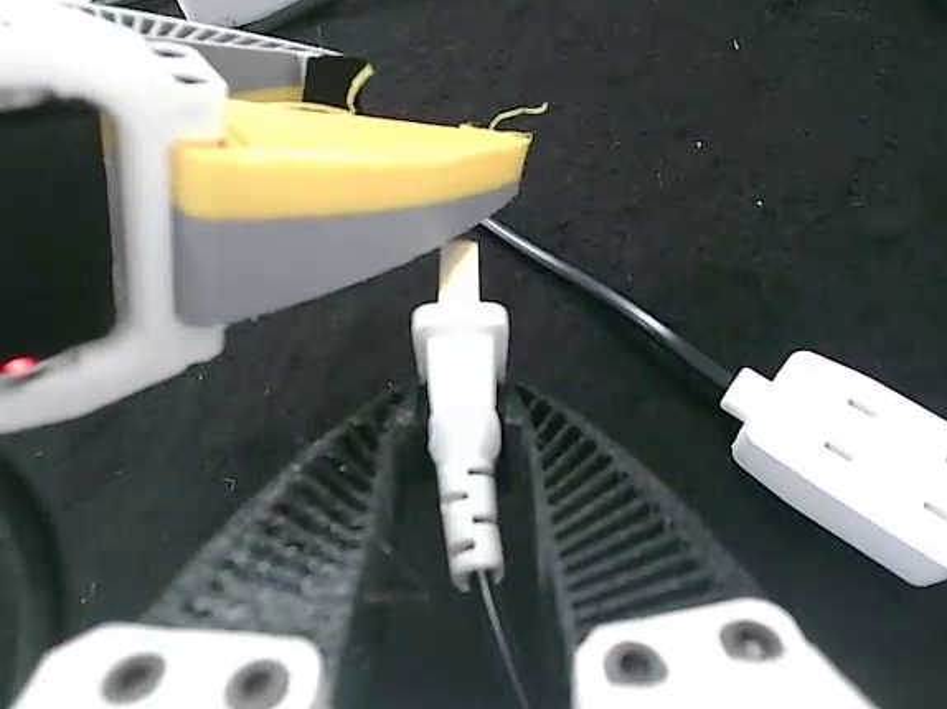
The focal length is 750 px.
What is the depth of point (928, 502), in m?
0.148
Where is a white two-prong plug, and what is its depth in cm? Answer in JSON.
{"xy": [459, 371], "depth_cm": 11.6}
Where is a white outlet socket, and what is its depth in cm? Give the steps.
Pixel: (873, 464)
Endpoints: (822, 525), (898, 392)
Span in pixels = √((898 − 822)² + (525 − 392)²) = 153 px
Actual span ≈ 3.3 cm
Distance = focal length × actual span / span in pixels = 750 × 3.3 / 153 = 16.2 cm
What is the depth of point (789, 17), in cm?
24.3
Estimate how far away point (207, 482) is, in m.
0.185
